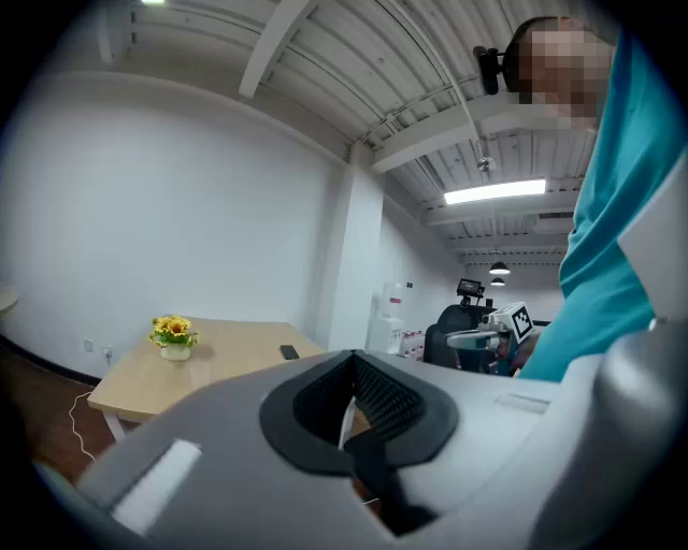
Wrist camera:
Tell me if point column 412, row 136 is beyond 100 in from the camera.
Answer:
no
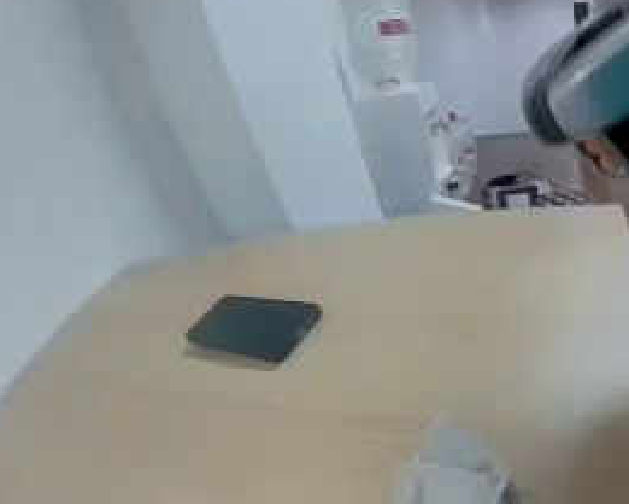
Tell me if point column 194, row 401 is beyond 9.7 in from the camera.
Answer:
yes
